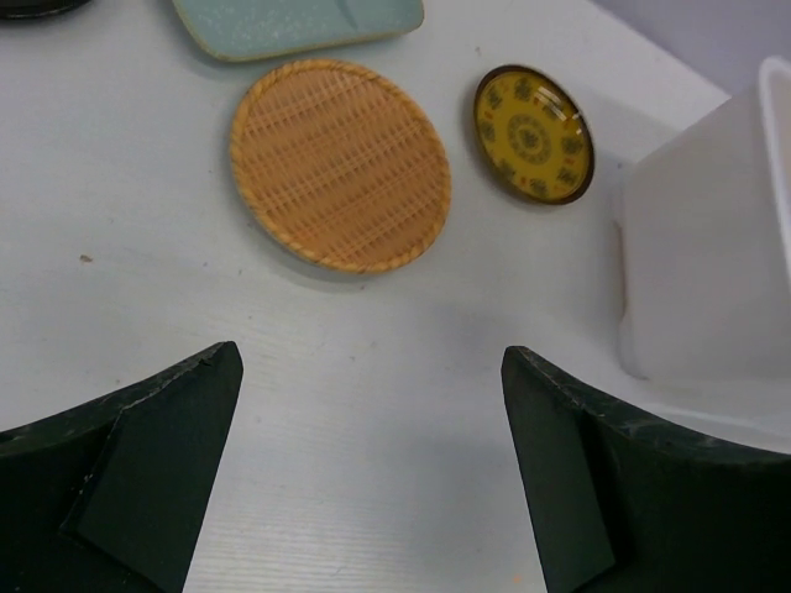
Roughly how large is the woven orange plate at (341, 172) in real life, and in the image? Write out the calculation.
Real size ≈ 17.5 cm
Edge pixels: (250, 89), (430, 243)
Size in pixels = √((430 - 250)² + (243 - 89)²) = 237 px
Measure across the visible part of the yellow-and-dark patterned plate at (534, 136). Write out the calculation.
Real size ≈ 15.0 cm
Edge pixels: (500, 68), (567, 203)
Size in pixels = √((567 - 500)² + (203 - 68)²) = 151 px
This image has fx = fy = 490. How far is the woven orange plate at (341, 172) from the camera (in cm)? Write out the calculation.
Depth = focal length · real size / size in pixels = 490 · 17.5 / 237 = 36.2 cm
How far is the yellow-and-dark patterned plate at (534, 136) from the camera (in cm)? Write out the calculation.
Depth = focal length · real size / size in pixels = 490 · 15.0 / 151 = 48.7 cm
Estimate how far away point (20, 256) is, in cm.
28.8
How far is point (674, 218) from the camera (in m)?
0.426
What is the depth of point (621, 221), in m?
0.507
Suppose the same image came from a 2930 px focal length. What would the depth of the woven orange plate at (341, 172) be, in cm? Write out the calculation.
Depth = focal length · real size / size in pixels = 2930 · 17.5 / 237 = 216.4 cm
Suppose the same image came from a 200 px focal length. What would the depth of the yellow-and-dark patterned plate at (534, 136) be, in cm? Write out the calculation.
Depth = focal length · real size / size in pixels = 200 · 15.0 / 151 = 19.9 cm
